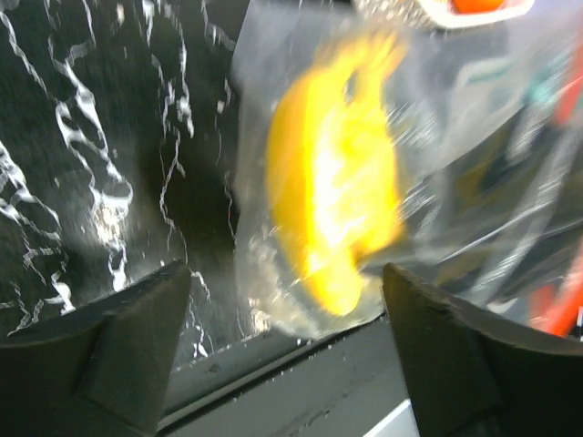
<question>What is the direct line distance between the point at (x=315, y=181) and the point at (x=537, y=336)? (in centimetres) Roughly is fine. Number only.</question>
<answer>11</answer>
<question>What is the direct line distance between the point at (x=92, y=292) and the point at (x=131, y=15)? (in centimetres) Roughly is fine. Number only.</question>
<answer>19</answer>
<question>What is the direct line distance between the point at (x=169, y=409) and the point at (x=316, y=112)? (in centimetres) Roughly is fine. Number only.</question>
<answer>24</answer>
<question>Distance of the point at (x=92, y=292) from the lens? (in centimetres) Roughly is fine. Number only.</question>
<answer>23</answer>
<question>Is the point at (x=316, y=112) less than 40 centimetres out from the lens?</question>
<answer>Yes.</answer>
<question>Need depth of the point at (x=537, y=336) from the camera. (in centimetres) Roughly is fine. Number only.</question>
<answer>8</answer>
